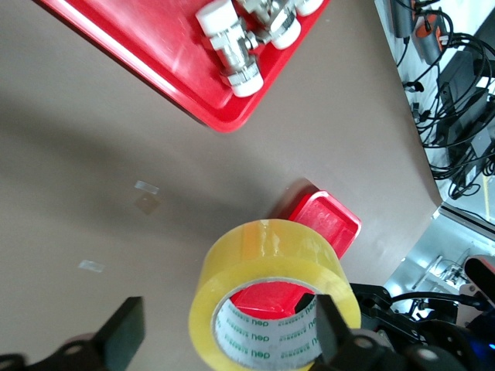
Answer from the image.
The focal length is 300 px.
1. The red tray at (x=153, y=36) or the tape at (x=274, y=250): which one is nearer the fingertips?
The tape
